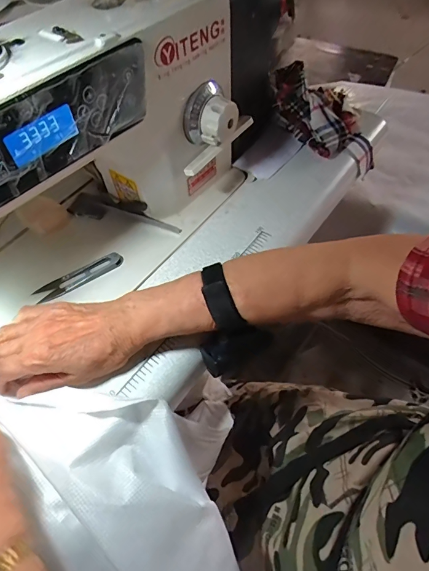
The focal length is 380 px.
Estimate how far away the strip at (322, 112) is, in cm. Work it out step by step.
Opposite edges: (271, 80), (372, 154)
True span ≈ 17.7 cm
Span in the image = √((372 − 271)² + (154 − 80)²) = 125 px
Distance = focal length × true span / span in the image = 380 × 17.7 / 125 = 53.8 cm
